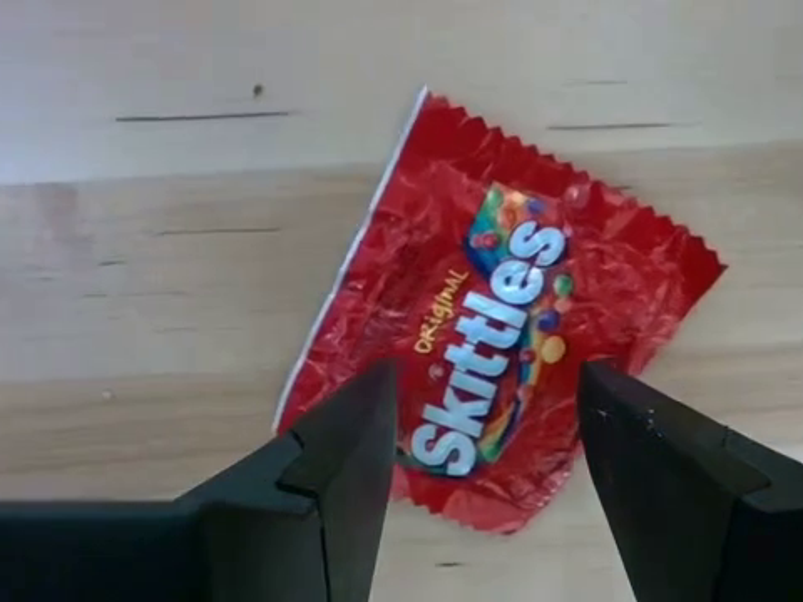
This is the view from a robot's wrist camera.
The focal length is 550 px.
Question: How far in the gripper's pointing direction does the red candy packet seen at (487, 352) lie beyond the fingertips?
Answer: 0.3 in or so.

